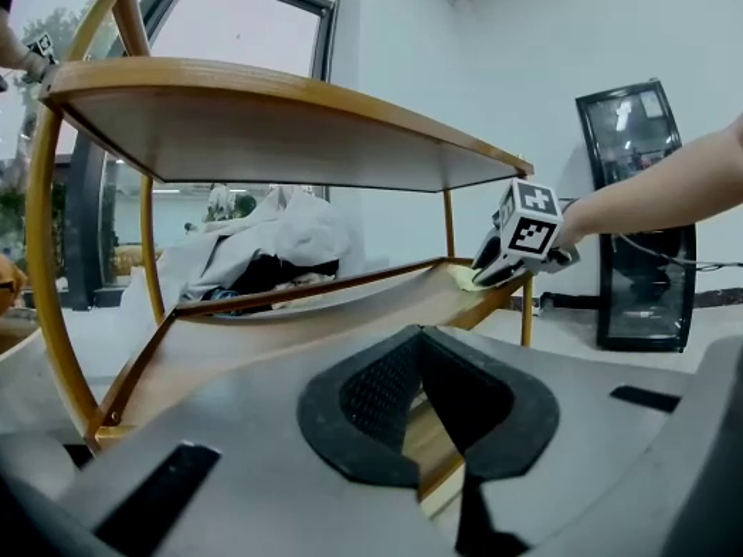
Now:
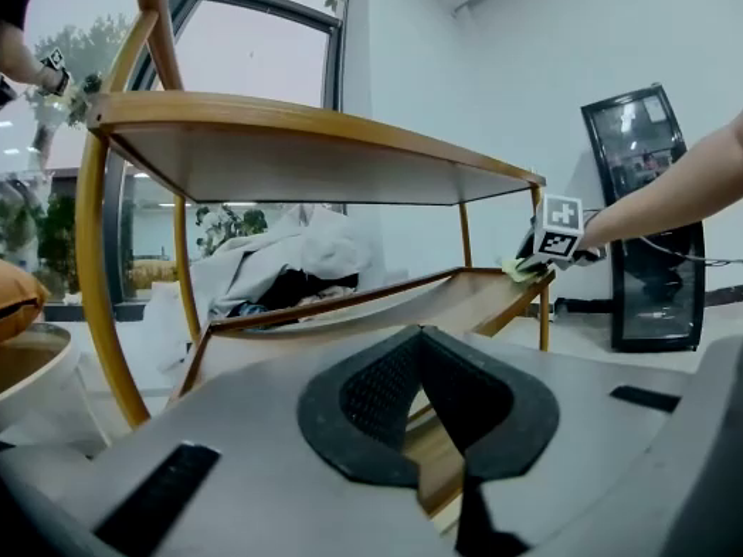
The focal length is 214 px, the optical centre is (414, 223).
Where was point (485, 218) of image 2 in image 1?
[469, 207]
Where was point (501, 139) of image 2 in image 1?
[493, 129]
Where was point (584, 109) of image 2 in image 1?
[579, 101]
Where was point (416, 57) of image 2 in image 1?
[408, 41]
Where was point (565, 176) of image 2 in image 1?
[556, 168]
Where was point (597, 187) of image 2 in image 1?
[589, 182]
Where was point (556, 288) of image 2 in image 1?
[542, 282]
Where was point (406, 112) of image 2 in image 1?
[394, 96]
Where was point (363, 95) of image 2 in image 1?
[352, 77]
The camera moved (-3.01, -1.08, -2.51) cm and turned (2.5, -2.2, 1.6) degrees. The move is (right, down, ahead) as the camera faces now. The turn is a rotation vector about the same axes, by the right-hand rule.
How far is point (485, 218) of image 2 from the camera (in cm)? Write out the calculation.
In image 1: (469, 207)
Lens distortion: small
Corrected for the turn = (469, 207) rotated by (-2.5, 2.2, -1.6) degrees = (477, 215)
Parallax in x = 477 − 485 = -8 px, too small to triangulate
Depth by eye ≈ 136.0 cm
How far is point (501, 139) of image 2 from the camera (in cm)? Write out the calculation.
In image 1: (493, 129)
Lens distortion: small
Corrected for the turn = (493, 129) rotated by (-2.5, 2.2, -1.6) degrees = (498, 136)
Parallax in x = 498 − 501 = -3 px, too small to triangulate
Depth by eye ≈ 134.5 cm
